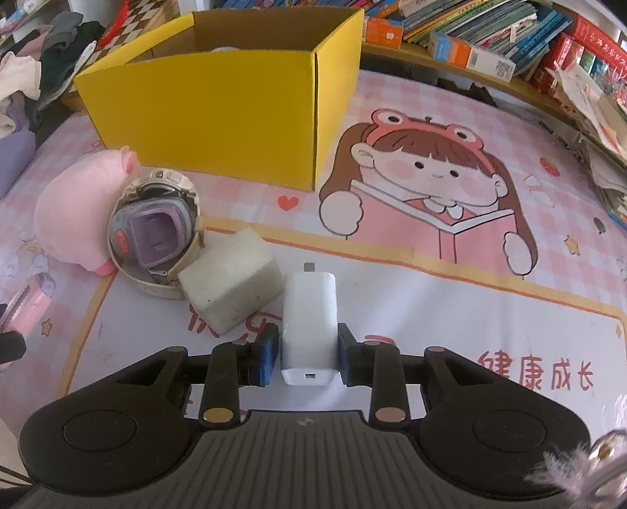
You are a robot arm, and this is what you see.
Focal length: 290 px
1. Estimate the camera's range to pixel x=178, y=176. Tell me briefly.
Its depth is about 19.4 cm.
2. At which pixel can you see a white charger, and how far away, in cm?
x=310, y=325, 12.0 cm
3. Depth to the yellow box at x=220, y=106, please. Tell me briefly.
It's 18.3 cm away.
